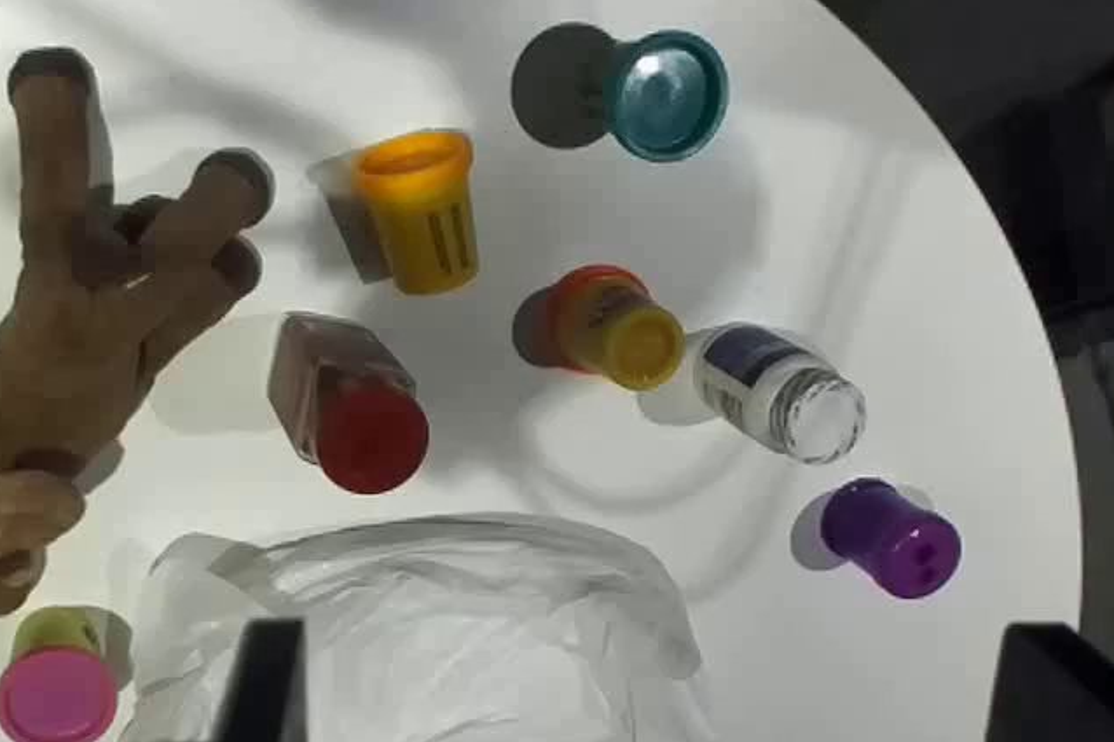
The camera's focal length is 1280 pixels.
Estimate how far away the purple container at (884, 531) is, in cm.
64.4
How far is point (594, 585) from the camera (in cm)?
59.3
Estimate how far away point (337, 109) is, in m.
0.53
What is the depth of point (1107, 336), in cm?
112.7
